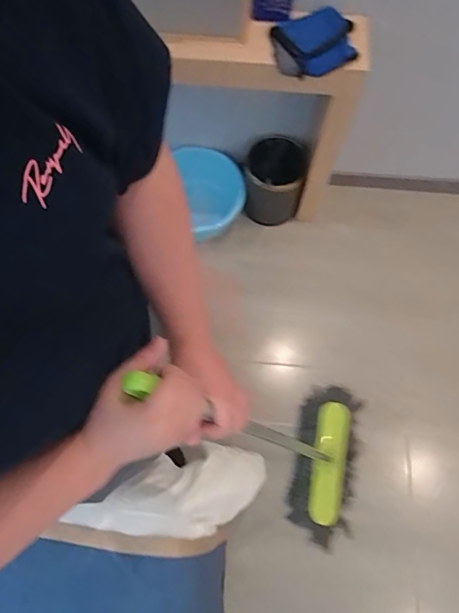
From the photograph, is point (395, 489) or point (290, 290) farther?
point (290, 290)

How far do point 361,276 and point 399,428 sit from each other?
56.3 centimetres

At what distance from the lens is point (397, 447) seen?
4.517ft

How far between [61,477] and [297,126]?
54.38 inches

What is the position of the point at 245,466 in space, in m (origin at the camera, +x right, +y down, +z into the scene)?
(0.039, 0.394, 1.023)

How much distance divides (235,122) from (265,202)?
0.311m

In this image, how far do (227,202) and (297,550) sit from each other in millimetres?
1221

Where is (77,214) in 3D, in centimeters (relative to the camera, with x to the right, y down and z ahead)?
(-14.5, -8.7, 39.7)

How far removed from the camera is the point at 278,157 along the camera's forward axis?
150.0cm

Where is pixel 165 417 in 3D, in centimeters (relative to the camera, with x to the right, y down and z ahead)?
(-6.0, 10.5, 39.3)

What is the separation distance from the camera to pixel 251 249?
1.599 metres

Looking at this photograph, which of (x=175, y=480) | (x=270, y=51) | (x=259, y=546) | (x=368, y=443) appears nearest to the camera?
(x=175, y=480)

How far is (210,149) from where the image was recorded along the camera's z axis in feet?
5.226

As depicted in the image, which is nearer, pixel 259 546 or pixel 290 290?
pixel 259 546

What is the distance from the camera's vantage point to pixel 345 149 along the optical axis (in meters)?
1.699

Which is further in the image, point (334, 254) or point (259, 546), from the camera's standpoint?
point (334, 254)

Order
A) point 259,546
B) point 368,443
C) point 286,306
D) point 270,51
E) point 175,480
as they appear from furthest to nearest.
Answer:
point 286,306
point 368,443
point 259,546
point 270,51
point 175,480

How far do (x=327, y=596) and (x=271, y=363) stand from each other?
0.701 meters

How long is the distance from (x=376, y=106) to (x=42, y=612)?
172.1 centimetres

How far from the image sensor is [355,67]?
1.010m

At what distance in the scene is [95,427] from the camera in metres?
0.396

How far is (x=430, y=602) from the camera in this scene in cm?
124.8

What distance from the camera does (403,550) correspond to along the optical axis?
1250 millimetres
